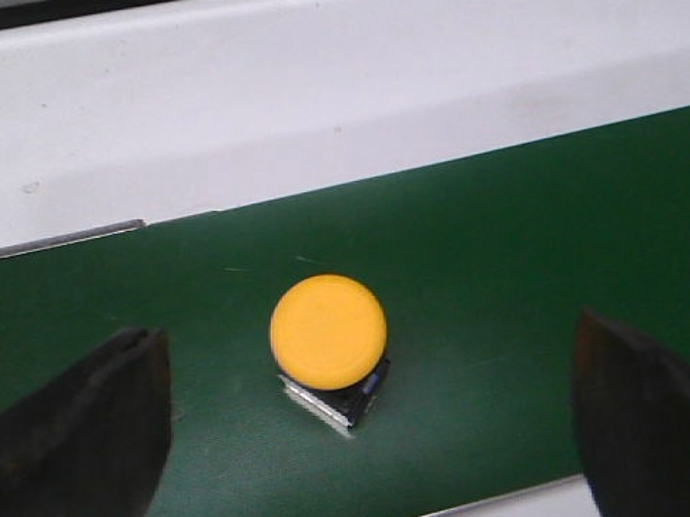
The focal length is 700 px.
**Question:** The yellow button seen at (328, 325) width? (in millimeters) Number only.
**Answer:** 39

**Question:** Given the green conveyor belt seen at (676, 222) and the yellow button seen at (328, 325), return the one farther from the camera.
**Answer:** green conveyor belt

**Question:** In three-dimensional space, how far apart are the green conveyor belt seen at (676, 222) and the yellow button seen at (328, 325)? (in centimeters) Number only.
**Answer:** 18.4

